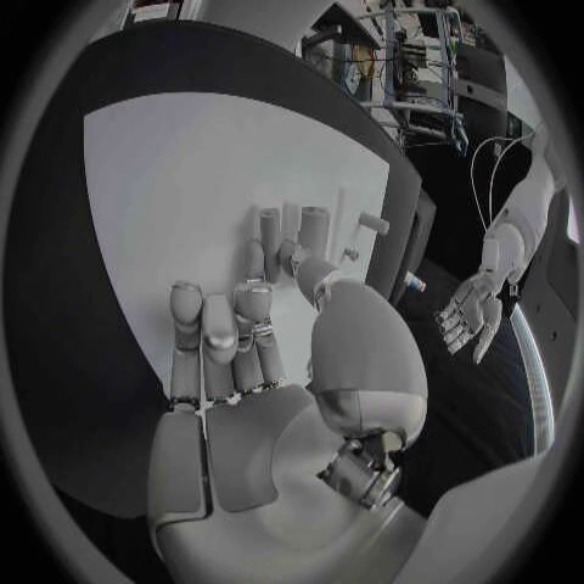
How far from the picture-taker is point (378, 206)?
0.841ft

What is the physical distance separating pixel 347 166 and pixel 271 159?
0.106 m

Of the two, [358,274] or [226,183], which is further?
[358,274]

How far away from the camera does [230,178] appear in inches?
3.97

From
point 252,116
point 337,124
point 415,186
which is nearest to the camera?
point 252,116

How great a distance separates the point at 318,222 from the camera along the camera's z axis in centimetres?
13.0

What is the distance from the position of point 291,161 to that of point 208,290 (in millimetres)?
112

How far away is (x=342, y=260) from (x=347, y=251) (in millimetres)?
16

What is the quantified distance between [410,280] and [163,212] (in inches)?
50.83

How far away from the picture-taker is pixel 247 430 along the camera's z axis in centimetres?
6.1

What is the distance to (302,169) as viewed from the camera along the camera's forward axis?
13.4 cm

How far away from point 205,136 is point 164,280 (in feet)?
0.272

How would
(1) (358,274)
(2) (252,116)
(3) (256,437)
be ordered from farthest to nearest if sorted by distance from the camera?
(1) (358,274) → (2) (252,116) → (3) (256,437)

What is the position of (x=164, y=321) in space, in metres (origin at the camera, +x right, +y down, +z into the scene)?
(-0.096, 0.019, 0.106)

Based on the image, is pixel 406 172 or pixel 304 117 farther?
pixel 406 172

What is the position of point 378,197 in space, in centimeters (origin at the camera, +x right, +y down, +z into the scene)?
(16.3, -13.4, 24.6)

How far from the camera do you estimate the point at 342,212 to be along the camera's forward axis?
0.617 ft

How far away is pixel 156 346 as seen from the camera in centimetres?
10.6

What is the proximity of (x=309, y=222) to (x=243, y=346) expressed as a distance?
0.304 feet

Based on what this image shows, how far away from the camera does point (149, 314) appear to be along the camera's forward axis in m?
0.095

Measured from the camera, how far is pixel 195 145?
7.7 centimetres

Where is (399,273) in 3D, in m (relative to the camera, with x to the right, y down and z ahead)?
(0.756, -0.098, 0.946)
